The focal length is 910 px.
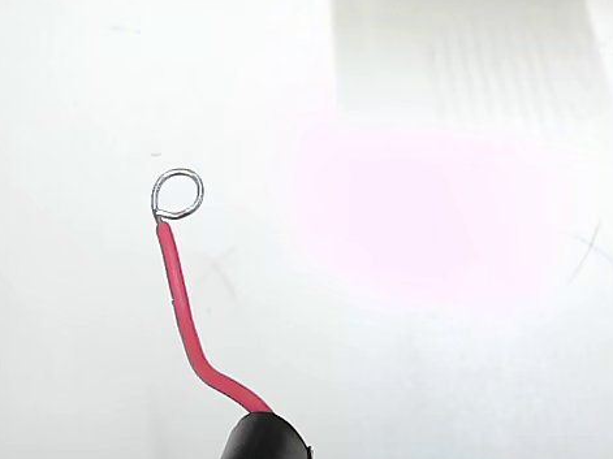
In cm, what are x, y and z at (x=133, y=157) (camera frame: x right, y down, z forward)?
(-5.4, -2.2, 27.5)

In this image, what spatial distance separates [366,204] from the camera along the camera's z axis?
26.5cm

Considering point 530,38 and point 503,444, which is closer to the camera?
point 503,444

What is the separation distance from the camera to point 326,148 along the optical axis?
274 millimetres

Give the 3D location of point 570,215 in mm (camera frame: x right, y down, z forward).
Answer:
(79, -4, 261)

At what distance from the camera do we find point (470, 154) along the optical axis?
0.271 metres

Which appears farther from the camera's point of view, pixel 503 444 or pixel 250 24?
pixel 250 24

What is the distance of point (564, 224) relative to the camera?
26.0 centimetres

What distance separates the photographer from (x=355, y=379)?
9.51 inches

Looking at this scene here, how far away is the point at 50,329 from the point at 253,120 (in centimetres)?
9.1

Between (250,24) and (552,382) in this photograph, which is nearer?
(552,382)

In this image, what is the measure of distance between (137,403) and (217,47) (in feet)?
0.399

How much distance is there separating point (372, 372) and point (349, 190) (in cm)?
5.7

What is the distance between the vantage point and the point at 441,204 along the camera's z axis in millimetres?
264

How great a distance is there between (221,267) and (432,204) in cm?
6.4

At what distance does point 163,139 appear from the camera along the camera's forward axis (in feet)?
0.910

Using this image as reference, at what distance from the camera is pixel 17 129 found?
28.2 centimetres

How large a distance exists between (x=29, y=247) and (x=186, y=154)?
0.189 feet

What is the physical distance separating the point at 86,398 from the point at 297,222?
8.0cm

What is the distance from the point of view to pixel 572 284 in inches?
9.90

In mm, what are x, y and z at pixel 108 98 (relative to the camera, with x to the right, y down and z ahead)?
(-66, -43, 285)
